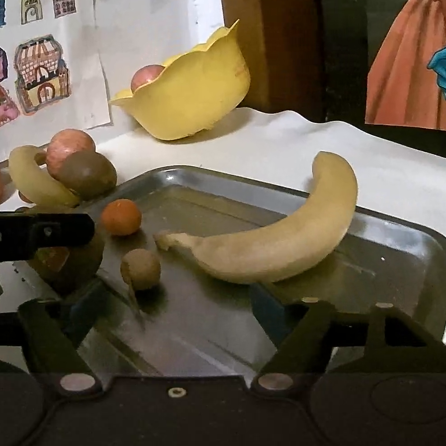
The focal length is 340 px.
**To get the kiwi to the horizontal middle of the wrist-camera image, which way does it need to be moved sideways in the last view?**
Right

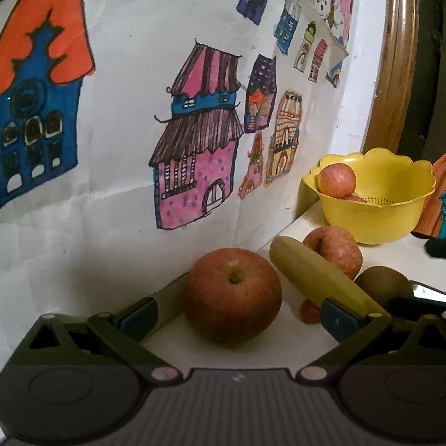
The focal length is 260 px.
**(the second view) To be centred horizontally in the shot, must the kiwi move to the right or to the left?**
Left

